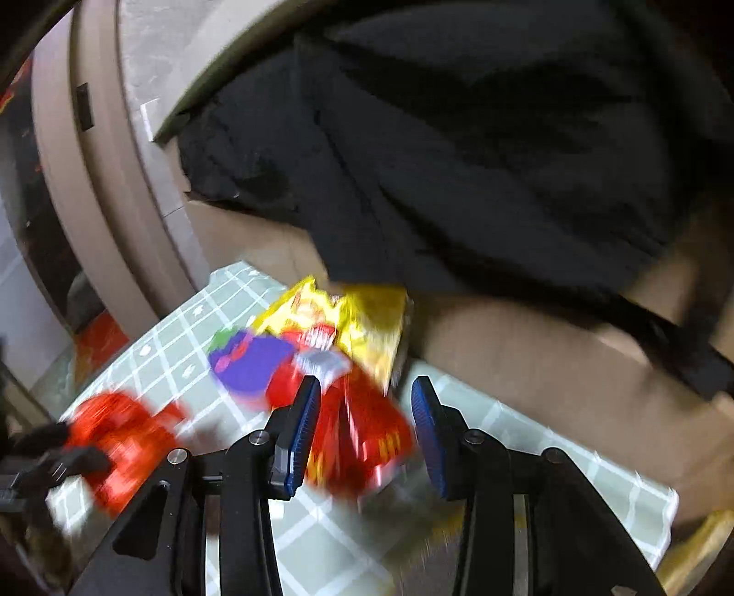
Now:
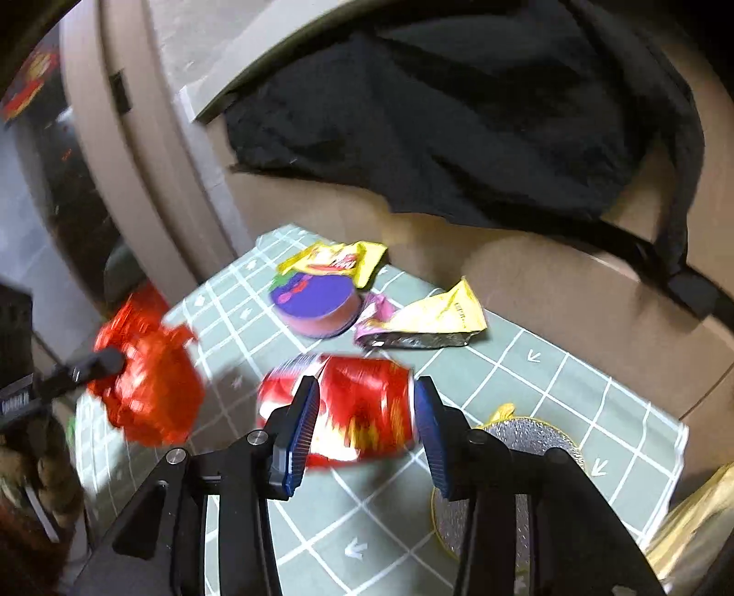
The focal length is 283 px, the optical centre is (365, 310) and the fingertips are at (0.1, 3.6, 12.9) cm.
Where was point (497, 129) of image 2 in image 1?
[479, 167]
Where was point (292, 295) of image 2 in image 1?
[231, 362]
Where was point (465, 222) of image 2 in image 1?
[428, 285]
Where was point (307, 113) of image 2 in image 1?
[246, 140]
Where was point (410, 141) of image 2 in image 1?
[358, 179]
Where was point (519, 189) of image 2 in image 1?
[504, 251]
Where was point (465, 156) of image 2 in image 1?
[432, 200]
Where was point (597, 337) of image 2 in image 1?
[586, 414]
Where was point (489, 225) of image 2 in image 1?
[459, 289]
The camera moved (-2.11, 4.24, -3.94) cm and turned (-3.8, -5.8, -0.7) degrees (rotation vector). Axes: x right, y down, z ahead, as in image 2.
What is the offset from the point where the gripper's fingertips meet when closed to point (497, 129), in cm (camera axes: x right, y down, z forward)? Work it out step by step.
Match in image 1: (479, 167)
Lens distortion: too large to triangulate
Estimated depth ≈ 13.6 cm
Right of the camera ≈ 8.2 cm
Down from the camera ≈ -11.3 cm
Offset = (right, down, depth) - fingertips = (8.2, -11.3, 13.6) - (0.1, 3.6, 12.9) = (8.1, -14.9, 0.7) cm
If I closed now, would that point be between the fingertips? no
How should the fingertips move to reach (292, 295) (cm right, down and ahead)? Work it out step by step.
Match in image 1: (231, 362)
Lens distortion: too large to triangulate
Estimated depth ≈ 28.0 cm
Right of the camera = (x - centre x) · depth / focal length = (292 - 365) · 28.0 / 283 = -7.2 cm
Down from the camera = (y - centre y) · depth / focal length = (295 - 310) · 28.0 / 283 = -1.5 cm
Offset = (right, down, depth) - fingertips = (-7.2, -1.5, 28.0) - (0.1, 3.6, 12.9) = (-7.3, -5.1, 15.1) cm
If I closed now, would that point be between the fingertips? no
